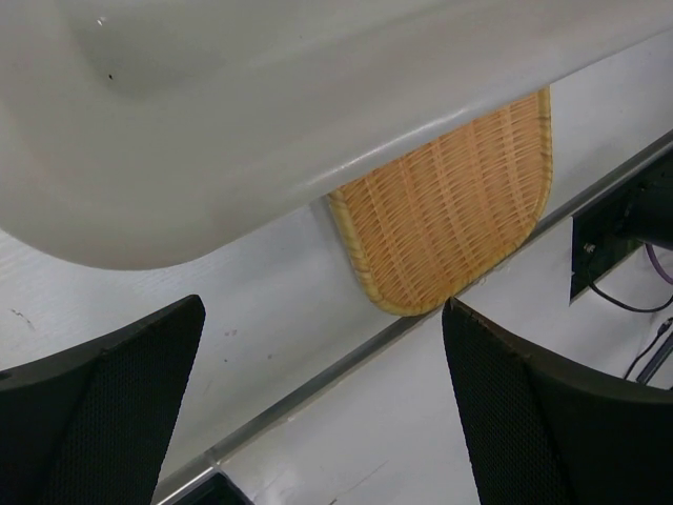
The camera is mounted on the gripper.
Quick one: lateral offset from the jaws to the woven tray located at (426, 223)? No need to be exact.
Compared with the fingertips, the woven tray located at (426, 223) sits off to the side by 76 mm to the right.
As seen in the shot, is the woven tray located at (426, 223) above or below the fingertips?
In the shot, the woven tray located at (426, 223) is above the fingertips.
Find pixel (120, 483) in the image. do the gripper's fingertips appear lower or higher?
The gripper's fingertips are higher in the image.
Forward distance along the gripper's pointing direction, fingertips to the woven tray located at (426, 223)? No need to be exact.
The fingertips would come level with the woven tray located at (426, 223) after a forward move of 147 mm.
